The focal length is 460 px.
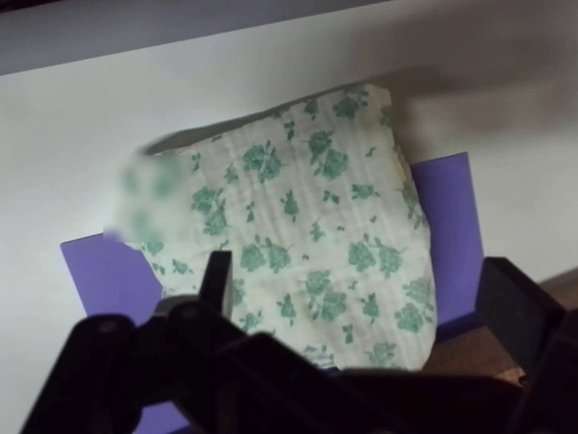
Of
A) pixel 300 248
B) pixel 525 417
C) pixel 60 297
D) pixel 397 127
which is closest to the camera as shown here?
pixel 525 417

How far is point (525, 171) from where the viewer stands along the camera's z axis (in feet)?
0.870

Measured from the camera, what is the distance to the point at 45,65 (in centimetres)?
26.7

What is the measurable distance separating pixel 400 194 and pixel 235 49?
0.122m

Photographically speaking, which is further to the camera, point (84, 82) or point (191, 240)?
point (84, 82)

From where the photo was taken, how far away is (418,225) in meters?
0.230

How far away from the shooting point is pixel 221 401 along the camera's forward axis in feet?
0.318

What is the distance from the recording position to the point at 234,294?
0.245 m

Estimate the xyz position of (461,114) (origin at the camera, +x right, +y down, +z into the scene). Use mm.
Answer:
(96, -57, 258)

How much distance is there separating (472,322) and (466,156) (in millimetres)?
103

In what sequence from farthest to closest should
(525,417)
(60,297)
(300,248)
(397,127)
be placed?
1. (60,297)
2. (397,127)
3. (300,248)
4. (525,417)

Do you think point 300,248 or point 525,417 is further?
point 300,248

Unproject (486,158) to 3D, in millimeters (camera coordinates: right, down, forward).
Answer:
(112, -33, 265)

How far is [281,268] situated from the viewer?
239 millimetres

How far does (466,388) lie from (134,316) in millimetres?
259

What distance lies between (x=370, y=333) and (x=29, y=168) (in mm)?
230

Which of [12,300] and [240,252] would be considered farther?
[12,300]

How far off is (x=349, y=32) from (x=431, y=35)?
0.142 feet

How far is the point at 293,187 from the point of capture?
0.775 ft

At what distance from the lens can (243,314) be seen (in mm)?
247

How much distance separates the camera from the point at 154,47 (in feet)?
0.849

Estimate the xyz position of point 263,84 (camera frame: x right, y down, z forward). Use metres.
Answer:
(-0.015, -0.075, 0.261)

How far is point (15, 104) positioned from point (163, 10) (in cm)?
10.8
